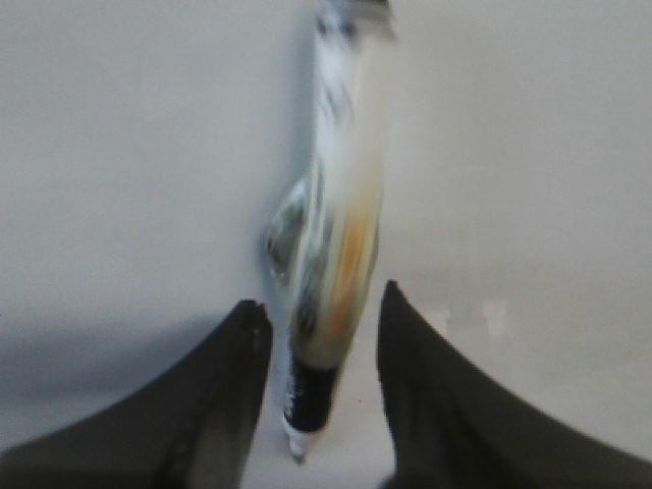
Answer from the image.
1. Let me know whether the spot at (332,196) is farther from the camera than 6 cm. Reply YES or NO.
YES
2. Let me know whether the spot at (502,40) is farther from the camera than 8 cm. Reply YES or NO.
YES
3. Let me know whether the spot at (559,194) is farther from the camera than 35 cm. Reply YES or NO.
NO
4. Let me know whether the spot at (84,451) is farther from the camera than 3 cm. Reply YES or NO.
YES
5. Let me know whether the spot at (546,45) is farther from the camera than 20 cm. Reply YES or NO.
NO
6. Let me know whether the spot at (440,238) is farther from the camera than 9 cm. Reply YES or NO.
YES
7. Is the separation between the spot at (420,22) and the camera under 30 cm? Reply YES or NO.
YES
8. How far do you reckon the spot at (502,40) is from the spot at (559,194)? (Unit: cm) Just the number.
5.3
